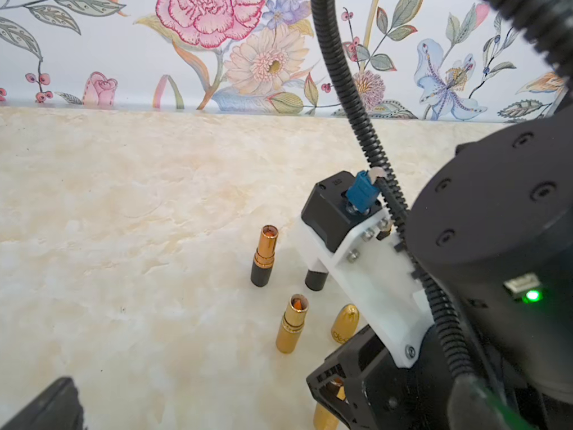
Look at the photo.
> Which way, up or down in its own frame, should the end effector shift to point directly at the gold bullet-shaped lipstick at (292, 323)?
down
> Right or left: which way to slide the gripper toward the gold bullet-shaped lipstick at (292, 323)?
right
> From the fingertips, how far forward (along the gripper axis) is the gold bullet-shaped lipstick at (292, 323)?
~16.5 centimetres
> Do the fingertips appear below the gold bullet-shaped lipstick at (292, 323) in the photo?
yes
